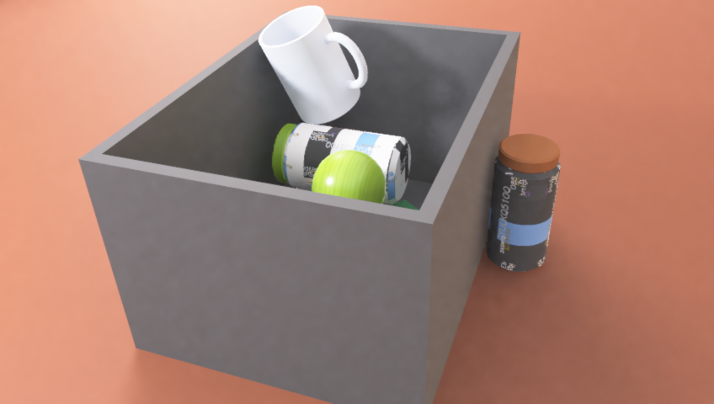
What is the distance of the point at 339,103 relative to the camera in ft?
2.558

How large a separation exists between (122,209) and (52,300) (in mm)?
242

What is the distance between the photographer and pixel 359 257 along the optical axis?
493mm

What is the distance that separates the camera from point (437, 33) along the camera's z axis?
2.573 ft

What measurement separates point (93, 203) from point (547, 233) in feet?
1.528

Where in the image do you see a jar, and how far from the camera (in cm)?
(522,201), 68.7 cm

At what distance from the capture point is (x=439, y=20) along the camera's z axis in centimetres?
147.1

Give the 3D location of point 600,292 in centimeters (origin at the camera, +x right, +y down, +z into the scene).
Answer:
(26.4, 9.8, 71.4)

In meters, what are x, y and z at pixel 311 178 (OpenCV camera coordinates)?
(-0.054, -0.028, 0.771)

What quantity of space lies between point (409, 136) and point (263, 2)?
2.968 feet

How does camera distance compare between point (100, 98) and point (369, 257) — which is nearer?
point (369, 257)

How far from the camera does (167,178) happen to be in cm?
51.8

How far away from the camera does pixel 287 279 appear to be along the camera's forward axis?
532 millimetres

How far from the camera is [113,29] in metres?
1.488

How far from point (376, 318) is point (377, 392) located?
88mm

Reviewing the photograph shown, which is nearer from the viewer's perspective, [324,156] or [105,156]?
[105,156]

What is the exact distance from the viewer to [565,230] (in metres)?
0.809

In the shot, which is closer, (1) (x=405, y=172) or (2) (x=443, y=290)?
(2) (x=443, y=290)
